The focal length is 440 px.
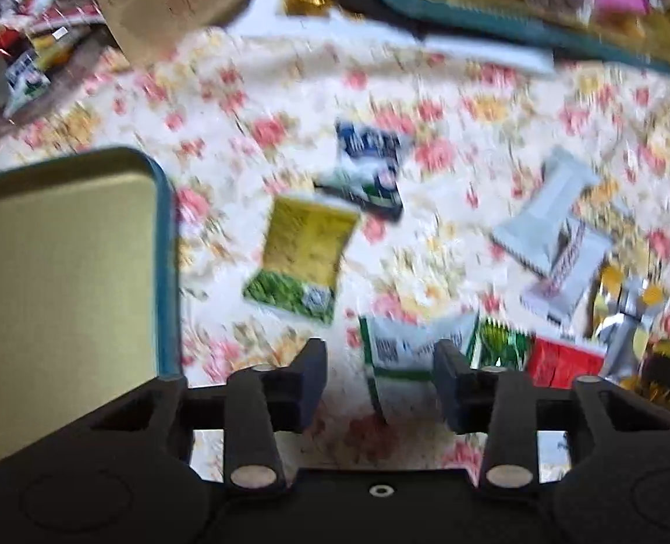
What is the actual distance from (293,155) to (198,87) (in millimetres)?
79

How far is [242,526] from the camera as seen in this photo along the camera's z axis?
0.176 ft

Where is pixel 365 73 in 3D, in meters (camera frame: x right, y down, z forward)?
(0.017, -0.128, 0.260)

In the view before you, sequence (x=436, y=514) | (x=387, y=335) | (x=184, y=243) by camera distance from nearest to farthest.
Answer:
(x=436, y=514), (x=387, y=335), (x=184, y=243)

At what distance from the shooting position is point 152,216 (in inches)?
9.77

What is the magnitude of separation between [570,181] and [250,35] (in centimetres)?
22.7

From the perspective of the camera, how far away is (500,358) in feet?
0.70

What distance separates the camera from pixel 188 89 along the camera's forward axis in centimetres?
25.2

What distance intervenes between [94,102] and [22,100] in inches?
3.07

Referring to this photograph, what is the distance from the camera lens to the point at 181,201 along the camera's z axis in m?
0.25

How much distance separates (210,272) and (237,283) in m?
0.02

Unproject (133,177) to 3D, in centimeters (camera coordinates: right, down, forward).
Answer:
(-13.1, -5.8, 25.4)

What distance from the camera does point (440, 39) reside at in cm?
25.0

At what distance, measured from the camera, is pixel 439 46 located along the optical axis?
24.9 centimetres

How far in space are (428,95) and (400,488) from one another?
0.25 m

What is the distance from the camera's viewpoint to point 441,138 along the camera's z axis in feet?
0.83

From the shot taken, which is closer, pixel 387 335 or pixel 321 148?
pixel 387 335

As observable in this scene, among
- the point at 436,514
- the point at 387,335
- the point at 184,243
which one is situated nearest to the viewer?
the point at 436,514

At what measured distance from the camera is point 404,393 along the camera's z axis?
210 mm

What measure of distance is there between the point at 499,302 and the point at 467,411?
145 millimetres

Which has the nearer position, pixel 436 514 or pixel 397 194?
pixel 436 514

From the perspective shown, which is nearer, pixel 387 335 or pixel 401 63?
pixel 387 335

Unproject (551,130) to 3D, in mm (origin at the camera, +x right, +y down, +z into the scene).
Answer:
(142, -94, 252)
